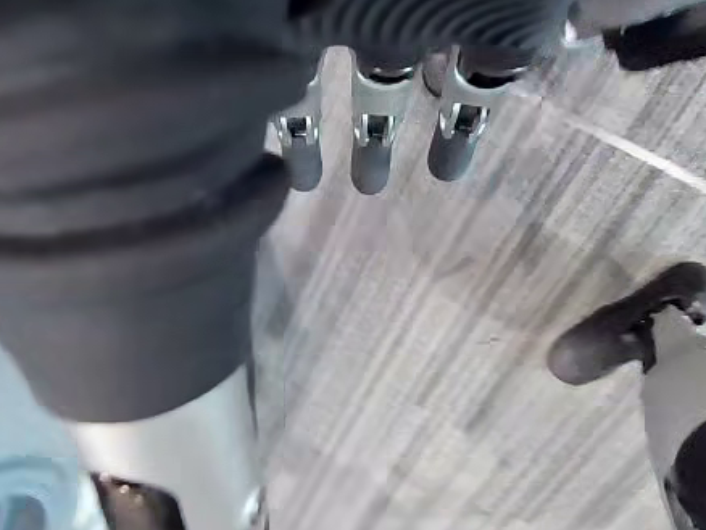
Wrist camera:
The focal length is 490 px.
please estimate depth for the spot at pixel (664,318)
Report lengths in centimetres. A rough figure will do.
approximately 47 cm
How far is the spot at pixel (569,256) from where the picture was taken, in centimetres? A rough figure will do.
approximately 51 cm
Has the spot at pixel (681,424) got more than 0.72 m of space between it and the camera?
no
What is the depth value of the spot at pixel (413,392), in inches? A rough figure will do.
approximately 24 in
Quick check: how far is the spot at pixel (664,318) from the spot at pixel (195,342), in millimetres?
approximately 519 mm
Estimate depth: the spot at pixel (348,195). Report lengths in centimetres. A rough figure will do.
approximately 55 cm
